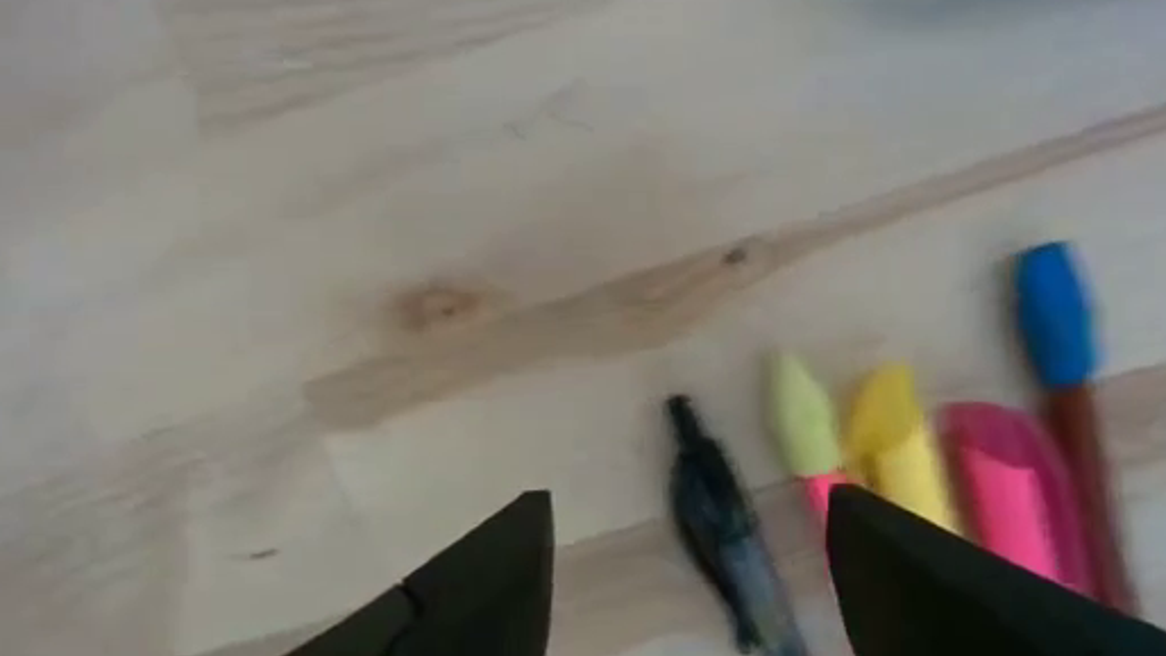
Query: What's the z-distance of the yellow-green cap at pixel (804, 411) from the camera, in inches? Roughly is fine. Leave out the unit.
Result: 6
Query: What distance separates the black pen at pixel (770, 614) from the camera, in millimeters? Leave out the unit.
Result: 156
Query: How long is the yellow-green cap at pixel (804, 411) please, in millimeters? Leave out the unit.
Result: 24
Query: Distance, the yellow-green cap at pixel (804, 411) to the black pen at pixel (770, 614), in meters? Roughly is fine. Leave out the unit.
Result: 0.04
